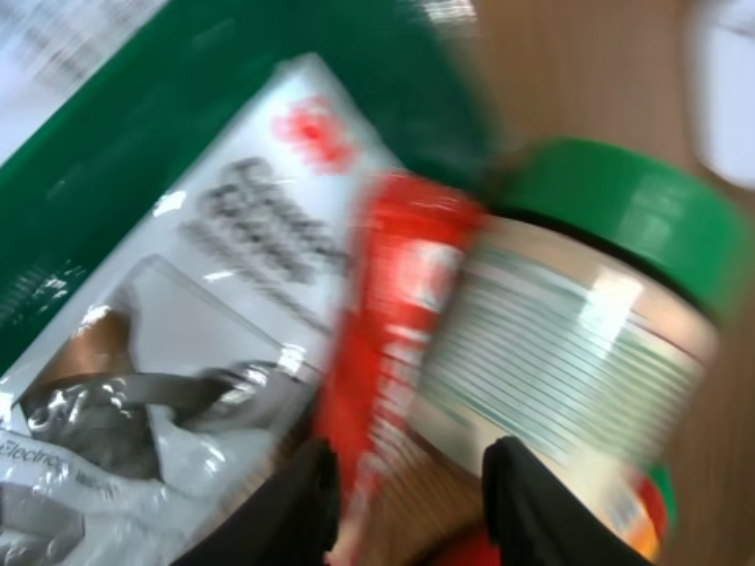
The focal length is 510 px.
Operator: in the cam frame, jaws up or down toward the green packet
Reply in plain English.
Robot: For pointing at the green packet, the required shift in the wrist image is up.
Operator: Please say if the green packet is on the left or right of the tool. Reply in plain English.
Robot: Relative to the gripper, the green packet is on the left.
